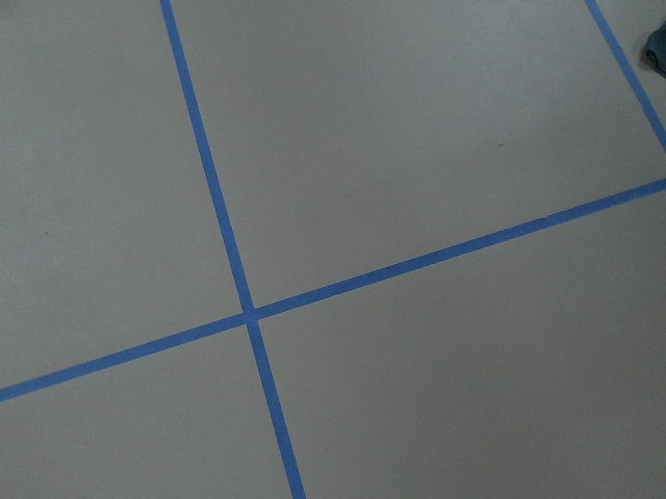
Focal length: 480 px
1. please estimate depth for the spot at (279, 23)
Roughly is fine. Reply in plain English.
Approximately 479 mm.
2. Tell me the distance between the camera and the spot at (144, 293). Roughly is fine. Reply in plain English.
Roughly 417 mm from the viewpoint.
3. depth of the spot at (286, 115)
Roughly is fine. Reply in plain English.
Roughly 454 mm from the viewpoint.
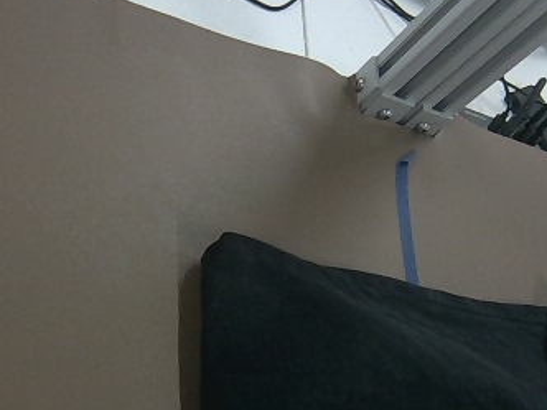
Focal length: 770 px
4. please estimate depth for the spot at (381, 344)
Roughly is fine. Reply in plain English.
Approximately 429 mm.
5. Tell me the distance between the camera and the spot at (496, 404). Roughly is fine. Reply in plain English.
Roughly 448 mm from the viewpoint.
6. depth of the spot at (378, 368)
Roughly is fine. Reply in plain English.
Roughly 421 mm from the viewpoint.
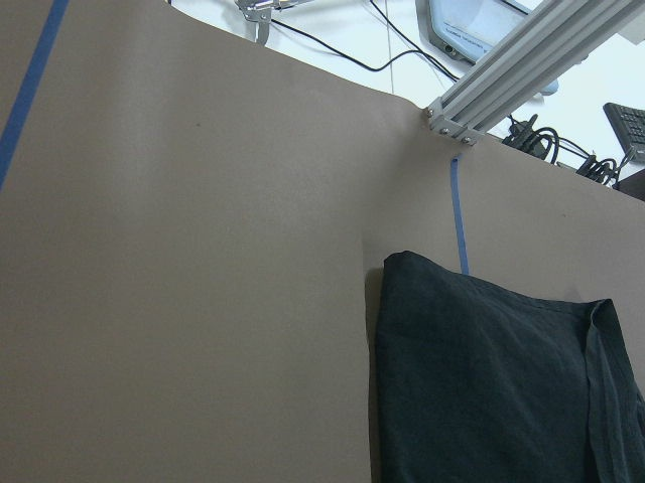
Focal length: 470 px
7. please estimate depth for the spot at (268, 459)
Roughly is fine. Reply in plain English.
Approximately 312 mm.
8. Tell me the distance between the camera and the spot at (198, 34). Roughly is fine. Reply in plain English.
Roughly 424 mm from the viewpoint.
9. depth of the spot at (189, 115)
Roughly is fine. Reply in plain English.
Roughly 387 mm from the viewpoint.
